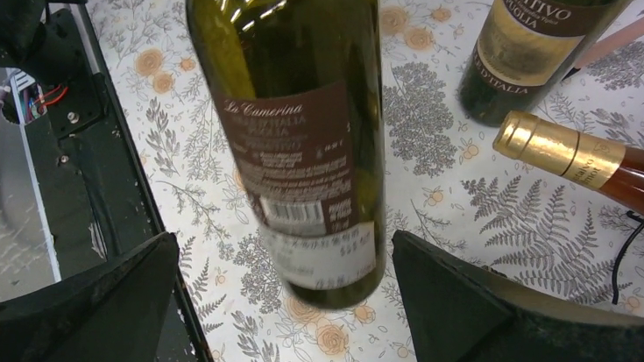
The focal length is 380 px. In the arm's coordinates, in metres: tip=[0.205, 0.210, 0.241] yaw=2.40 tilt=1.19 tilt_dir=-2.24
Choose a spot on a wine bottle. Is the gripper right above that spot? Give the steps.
Wine bottle: at (606, 166)
Going straight down, the gripper lands at: (300, 252)
Gap right in the image: about 0.169 m
Gap up in the image: about 0.050 m
Image right, in the arm's axes = (cos(yaw), sin(yaw)) = (cos(2.40), sin(2.40)) = (-0.737, 0.675)
Image up, in the arm's axes = (-sin(yaw), cos(yaw)) = (-0.675, -0.737)
Move = gap right * image right + gap up * image up = 0.169 * (-0.737, 0.675) + 0.050 * (-0.675, -0.737) = (-0.158, 0.077) m
Goal = tip + move = (0.205, 0.210) + (-0.158, 0.077) = (0.047, 0.287) m
Distance to move = sqrt((-0.158)^2 + 0.077^2) = 0.176 m
Lined up (within 0.02 m)? 0.176 >= 0.02, so no
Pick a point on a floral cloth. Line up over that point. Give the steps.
Floral cloth: at (480, 203)
Going straight down, the gripper lands at: (300, 252)
Gap right in the image: about 0.142 m
Gap up in the image: about 0.069 m
Image right, in the arm's axes = (cos(yaw), sin(yaw)) = (cos(2.40), sin(2.40)) = (-0.737, 0.675)
Image up, in the arm's axes = (-sin(yaw), cos(yaw)) = (-0.675, -0.737)
Move = gap right * image right + gap up * image up = 0.142 * (-0.737, 0.675) + 0.069 * (-0.675, -0.737) = (-0.151, 0.045) m
Goal = tip + move = (0.205, 0.210) + (-0.151, 0.045) = (0.054, 0.255) m
Distance to move = sqrt((-0.151)^2 + 0.045^2) = 0.158 m
Lined up to begin with (within 0.02 m)? 0.158 >= 0.02, so no
